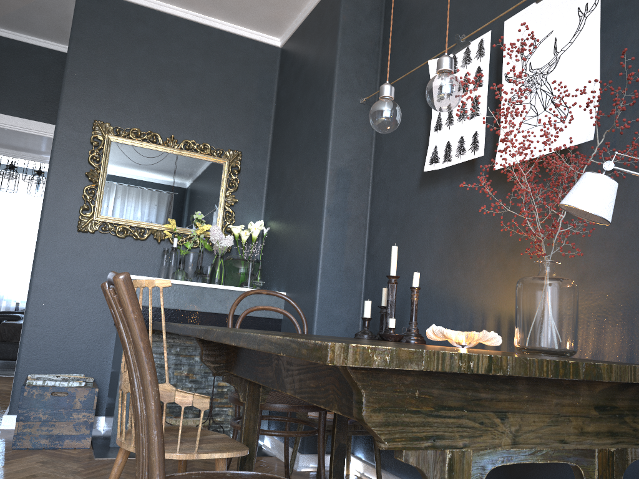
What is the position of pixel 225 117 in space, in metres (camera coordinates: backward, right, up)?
(-4.16, -0.71, 0.98)

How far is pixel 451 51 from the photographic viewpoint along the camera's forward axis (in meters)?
2.77

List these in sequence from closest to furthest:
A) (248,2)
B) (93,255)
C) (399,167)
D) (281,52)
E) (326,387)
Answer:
(326,387) → (399,167) → (93,255) → (248,2) → (281,52)

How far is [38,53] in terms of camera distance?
4.72 metres

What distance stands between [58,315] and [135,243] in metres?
0.67

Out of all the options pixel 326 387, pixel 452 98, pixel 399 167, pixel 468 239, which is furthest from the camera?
pixel 399 167

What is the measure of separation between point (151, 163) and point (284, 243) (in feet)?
3.65

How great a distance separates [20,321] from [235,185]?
12.0ft

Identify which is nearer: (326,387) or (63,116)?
(326,387)

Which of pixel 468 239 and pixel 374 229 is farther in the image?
pixel 374 229

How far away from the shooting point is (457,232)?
2526mm

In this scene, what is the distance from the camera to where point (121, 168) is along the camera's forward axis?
3790 millimetres

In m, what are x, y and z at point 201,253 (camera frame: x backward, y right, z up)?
(-3.89, -0.83, -0.04)

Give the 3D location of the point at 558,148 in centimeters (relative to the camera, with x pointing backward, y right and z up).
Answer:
(-159, 68, 29)

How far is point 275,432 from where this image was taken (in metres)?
2.17

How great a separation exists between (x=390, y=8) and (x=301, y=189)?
1.25 m

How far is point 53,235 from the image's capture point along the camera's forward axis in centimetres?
359

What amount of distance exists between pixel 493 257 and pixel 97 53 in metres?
3.05

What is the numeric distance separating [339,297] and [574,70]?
1731 millimetres

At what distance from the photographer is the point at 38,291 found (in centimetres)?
352

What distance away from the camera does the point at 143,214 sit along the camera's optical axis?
3.82m

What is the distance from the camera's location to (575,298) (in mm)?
1633
